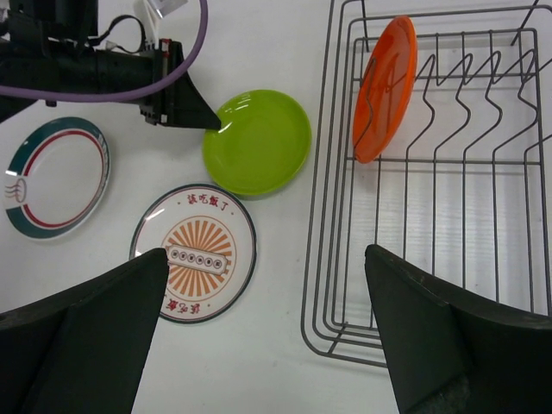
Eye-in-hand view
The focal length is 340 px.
Operator: Does dragging the orange plate seen at (x=390, y=75) leftward take it away from the middle of the image? Return JSON.
Robot: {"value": "no"}
Operator: Suppose the lens faces north horizontally: is the dish rack seen at (x=451, y=198) more to the west or east of the image centre? Return JSON.
Robot: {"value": "east"}
Operator: After spinning the image half a turn, is the dish rack seen at (x=451, y=198) on the right-hand side? Return JSON.
Robot: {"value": "no"}
